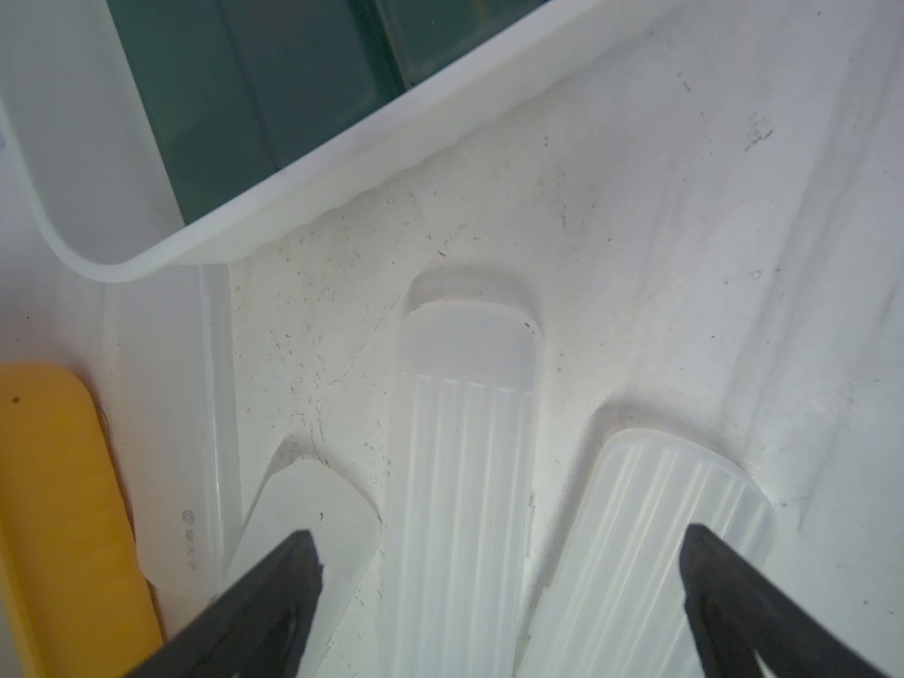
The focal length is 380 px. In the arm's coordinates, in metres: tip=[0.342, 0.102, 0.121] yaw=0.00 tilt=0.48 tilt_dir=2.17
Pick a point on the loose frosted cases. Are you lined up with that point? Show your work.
Loose frosted cases: pixel (463, 469)
Going straight down, the gripper lands at: (554, 423)
Gap right in the image ~ -0.049 m
Gap up in the image ~ -0.029 m
Image right, in the arm's axes = (cos(yaw), sin(yaw)) = (cos(0.00), sin(0.00)) = (1.000, 0.000)
Image up, in the arm's axes = (-sin(yaw), cos(yaw)) = (0.000, 1.000)
Move = gap right * image right + gap up * image up = -0.049 * (1.000, 0.000) + (-0.029) * (0.000, 1.000) = (-0.049, -0.029) m
Goal = tip + move = (0.342, 0.102) + (-0.049, -0.029) = (0.293, 0.073) m
Length of the move = sqrt((-0.049)**2 + (-0.029)**2) = 0.057 m
Lined up (within 0.02 m)? 0.057 >= 0.02, so no
